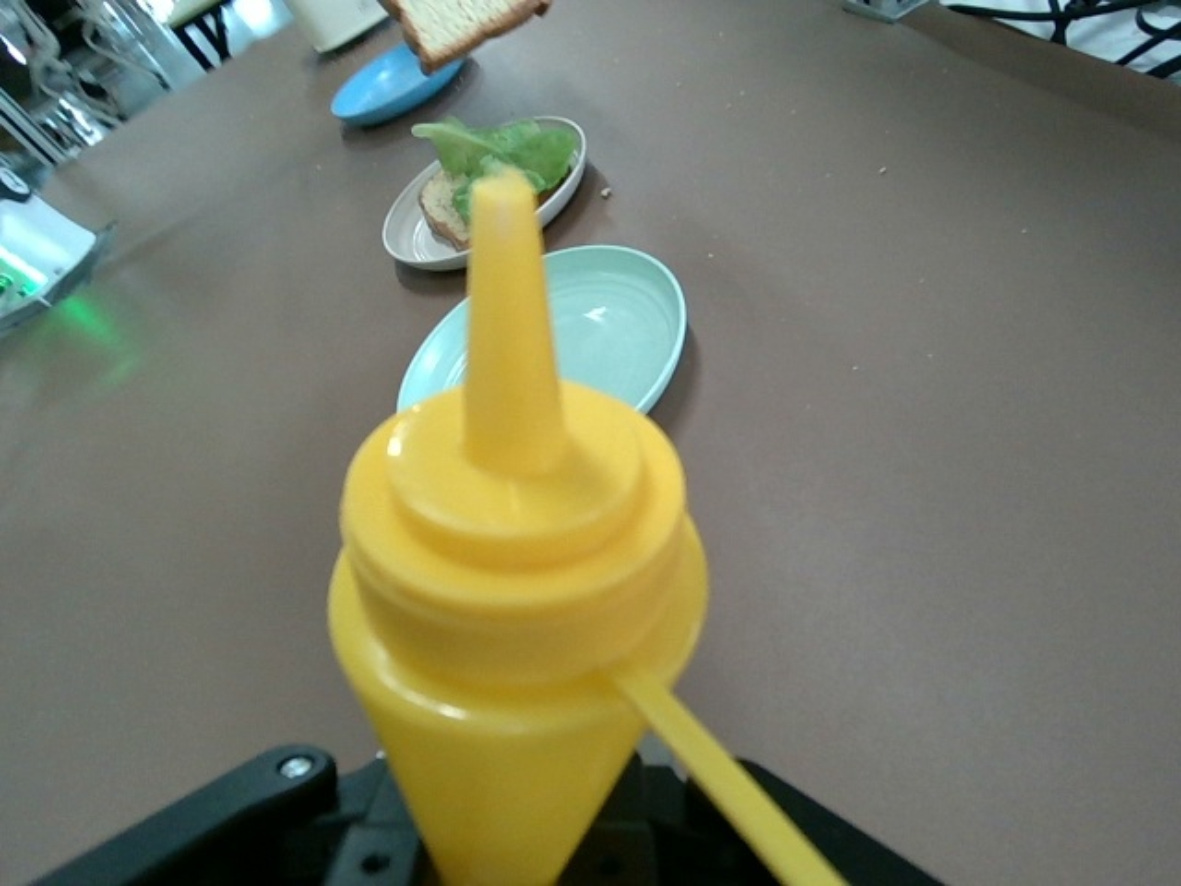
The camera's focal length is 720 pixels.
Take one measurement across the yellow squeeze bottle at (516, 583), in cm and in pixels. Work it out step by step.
True size ≈ 4.1 cm
Endpoints: (336, 651), (690, 519)
Size in the image = √((690 - 336)² + (651 - 519)²) = 378 px
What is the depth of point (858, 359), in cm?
38.4
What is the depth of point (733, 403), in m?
0.399
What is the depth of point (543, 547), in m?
0.068
